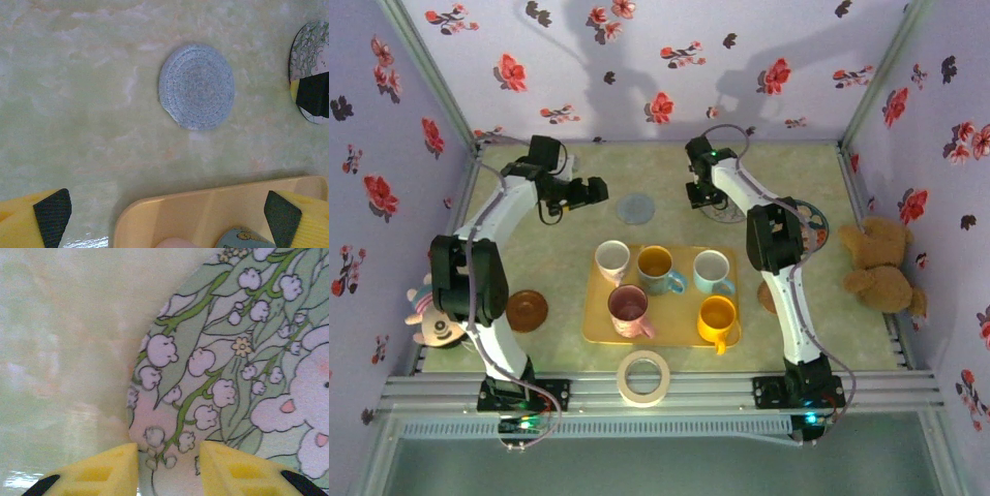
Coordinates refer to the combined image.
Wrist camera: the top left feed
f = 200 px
Does the blue-grey coaster at (x=196, y=86) lie closer than 7.3 centimetres to the tips of the claw? Reply YES or NO.

NO.

